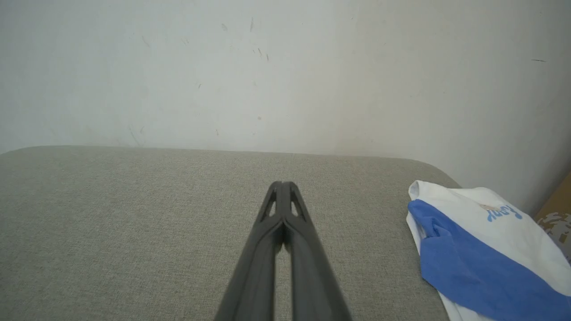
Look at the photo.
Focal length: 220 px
Looking at the point at (346, 109) and the point at (242, 195), the one further back is the point at (346, 109).
Of the point at (139, 123) and the point at (175, 163), the more remote from the camera is the point at (139, 123).
Between the point at (302, 116) and the point at (409, 224), the one closer to the camera is the point at (409, 224).
